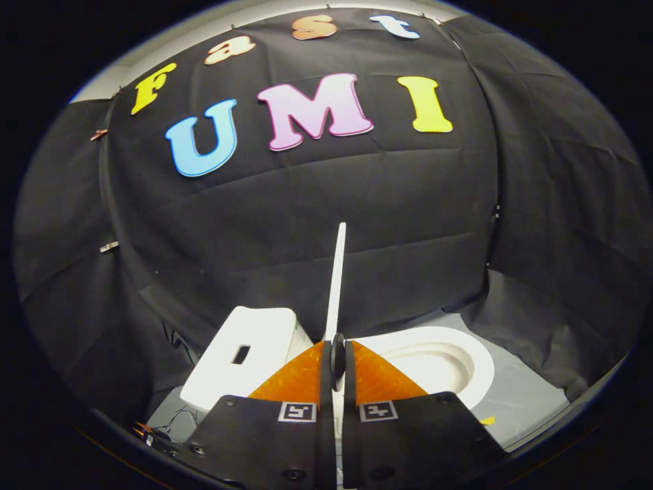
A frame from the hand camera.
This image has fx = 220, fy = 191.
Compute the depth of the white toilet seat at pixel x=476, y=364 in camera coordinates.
14.8 in
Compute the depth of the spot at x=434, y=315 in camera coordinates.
50.1 in
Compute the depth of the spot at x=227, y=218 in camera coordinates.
30.8 in
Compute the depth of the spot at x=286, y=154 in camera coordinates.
27.3 in
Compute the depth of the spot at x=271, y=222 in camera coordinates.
31.3 in
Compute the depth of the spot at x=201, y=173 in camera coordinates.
27.8 in
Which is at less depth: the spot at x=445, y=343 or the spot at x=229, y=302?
the spot at x=445, y=343
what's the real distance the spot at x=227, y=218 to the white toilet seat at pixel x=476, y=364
38.9 in
